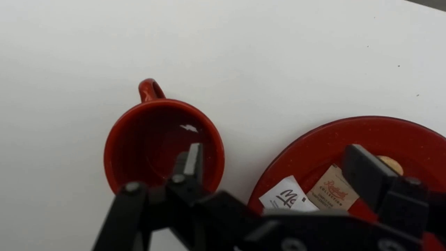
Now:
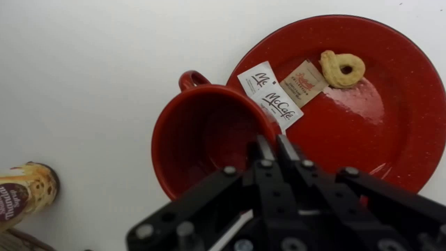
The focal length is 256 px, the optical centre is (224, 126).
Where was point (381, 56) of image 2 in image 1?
[416, 155]
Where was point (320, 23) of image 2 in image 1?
[347, 127]
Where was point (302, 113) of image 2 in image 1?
hidden
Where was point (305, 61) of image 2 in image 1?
[331, 166]
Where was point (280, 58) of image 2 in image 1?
[306, 169]
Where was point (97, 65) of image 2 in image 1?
[60, 199]
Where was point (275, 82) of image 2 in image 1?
[305, 198]
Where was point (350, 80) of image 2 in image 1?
hidden
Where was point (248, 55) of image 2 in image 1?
[268, 171]
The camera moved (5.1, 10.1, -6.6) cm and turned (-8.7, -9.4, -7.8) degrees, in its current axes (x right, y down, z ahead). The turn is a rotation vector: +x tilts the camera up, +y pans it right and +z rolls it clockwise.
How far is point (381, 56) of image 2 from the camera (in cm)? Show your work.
In image 1: (416, 155)
Lens distortion: small
Without the rotation = (416, 155) rotated by (8.7, 9.4, 7.8) degrees = (484, 150)
Parallax in x = 484 − 381 = 103 px
Pixels from centre = 484 − 224 = 260 px
Depth = (focal length × move right − pixels from centre × move ahead) ÷ parallax = (256 × 5.1 − 260 × (-6.6)) ÷ 103 = (1305.6 − (-1716)) ÷ 103 = 3021.6 ÷ 103 = 29.3 cm
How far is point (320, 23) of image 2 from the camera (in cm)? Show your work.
In image 1: (347, 127)
Lens distortion: small
Without the rotation = (347, 127) rotated by (8.7, 9.4, 7.8) degrees = (406, 108)
Parallax in x = 406 − 320 = 86 px
Pixels from centre = 406 − 224 = 182 px
Depth = (focal length × move right − pixels from centre × move ahead) ÷ parallax = (256 × 5.1 − 182 × (-6.6)) ÷ 86 = (1305.6 − (-1201.2)) ÷ 86 = 2506.8 ÷ 86 = 29.1 cm
